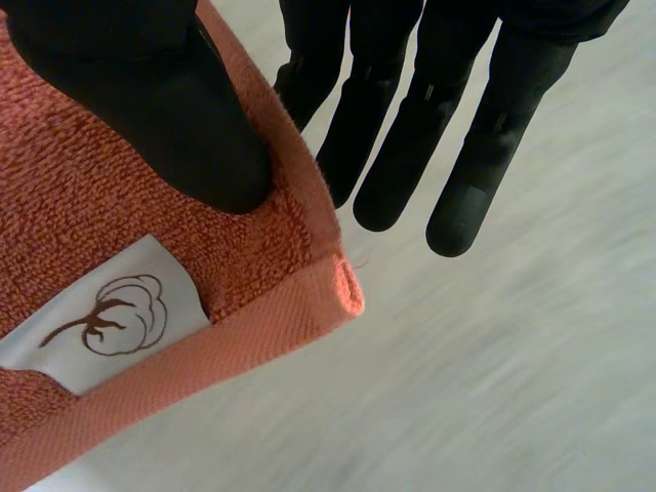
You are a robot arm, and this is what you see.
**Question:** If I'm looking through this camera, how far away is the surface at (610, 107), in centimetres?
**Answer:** about 55.5 cm

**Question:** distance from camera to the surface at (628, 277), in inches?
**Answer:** about 21.9 in

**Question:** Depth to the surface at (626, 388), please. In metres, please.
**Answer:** about 0.553 m

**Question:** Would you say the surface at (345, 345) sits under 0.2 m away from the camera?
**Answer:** nope

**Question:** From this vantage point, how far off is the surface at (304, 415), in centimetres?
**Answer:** about 49.9 cm

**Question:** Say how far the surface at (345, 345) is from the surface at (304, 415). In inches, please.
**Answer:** about 3.9 in

